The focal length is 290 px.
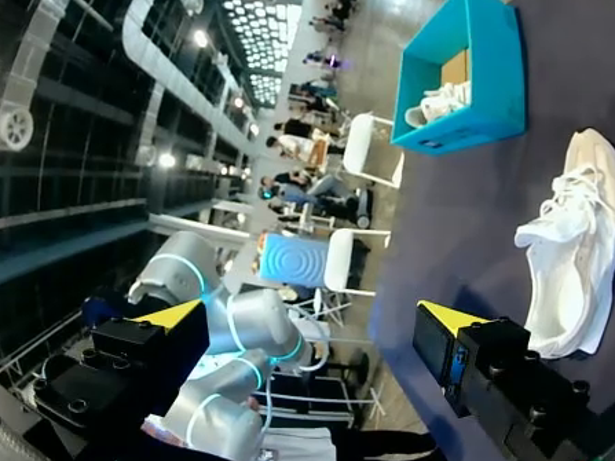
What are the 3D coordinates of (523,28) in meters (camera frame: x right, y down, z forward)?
(0.436, -0.390, 0.347)

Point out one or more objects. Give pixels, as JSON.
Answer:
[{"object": "shoe", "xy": [575, 240]}]

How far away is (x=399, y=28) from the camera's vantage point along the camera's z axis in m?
3.068

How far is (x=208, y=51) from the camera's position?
6.443m

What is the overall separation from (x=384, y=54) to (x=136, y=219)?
20.995ft

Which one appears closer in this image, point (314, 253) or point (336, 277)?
point (336, 277)

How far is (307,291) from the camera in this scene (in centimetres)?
427.6

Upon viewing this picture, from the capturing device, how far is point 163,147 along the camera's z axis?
6.454 meters

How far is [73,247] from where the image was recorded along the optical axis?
165.71 inches

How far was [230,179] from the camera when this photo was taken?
7036mm

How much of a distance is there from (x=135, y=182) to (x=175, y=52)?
329.3 cm

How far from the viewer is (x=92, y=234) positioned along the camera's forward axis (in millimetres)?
4818

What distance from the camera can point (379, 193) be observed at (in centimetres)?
353.6

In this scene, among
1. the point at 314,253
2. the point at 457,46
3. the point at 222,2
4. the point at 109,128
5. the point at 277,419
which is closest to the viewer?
the point at 457,46

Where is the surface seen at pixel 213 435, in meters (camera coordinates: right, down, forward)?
(-0.153, 0.343, 0.372)

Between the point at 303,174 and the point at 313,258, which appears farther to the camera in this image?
the point at 303,174

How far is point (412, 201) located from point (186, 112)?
24.391 ft

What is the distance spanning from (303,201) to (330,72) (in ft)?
14.179
